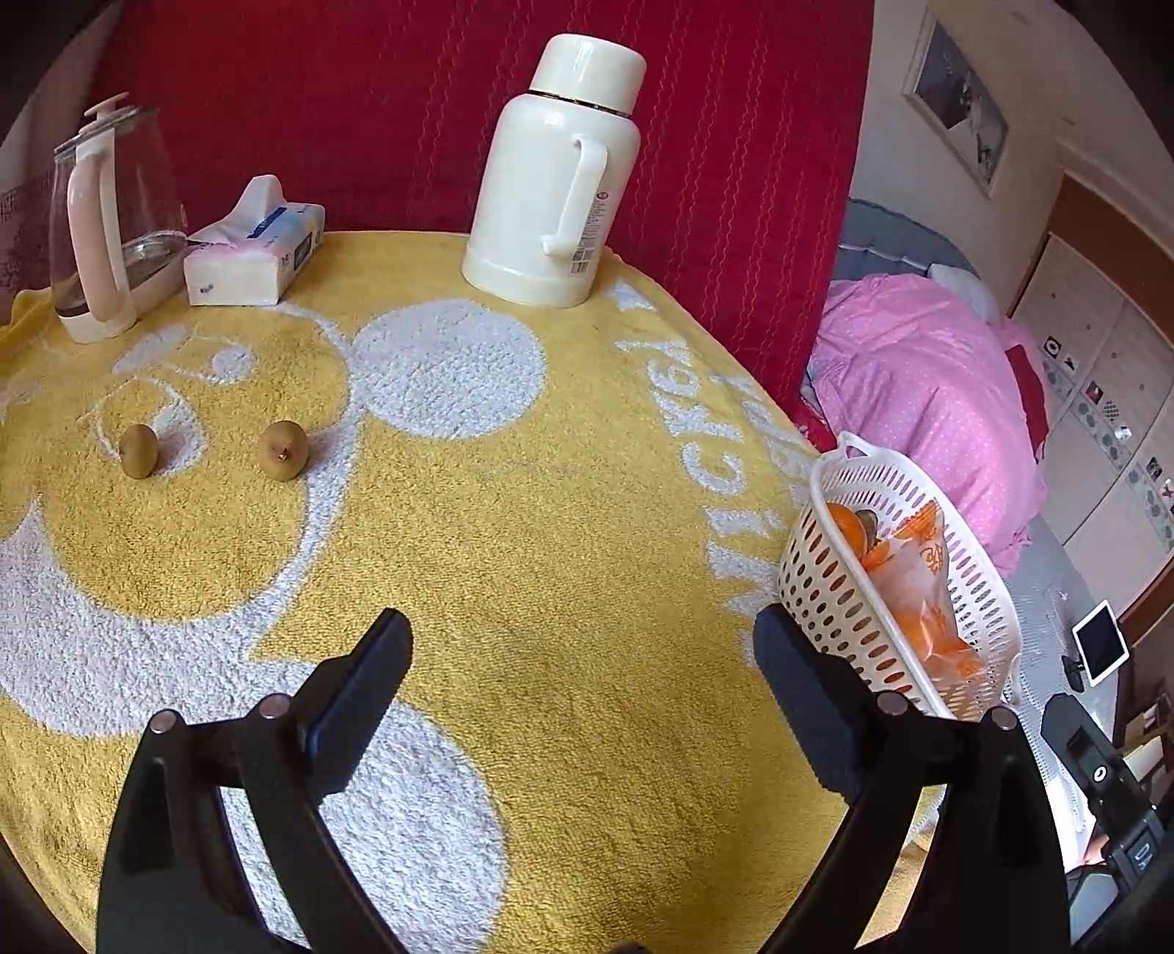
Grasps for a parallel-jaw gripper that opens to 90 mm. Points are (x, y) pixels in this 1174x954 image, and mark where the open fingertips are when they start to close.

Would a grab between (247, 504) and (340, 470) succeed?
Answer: No

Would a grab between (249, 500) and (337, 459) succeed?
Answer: No

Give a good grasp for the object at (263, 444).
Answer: [[241, 474], [330, 445]]

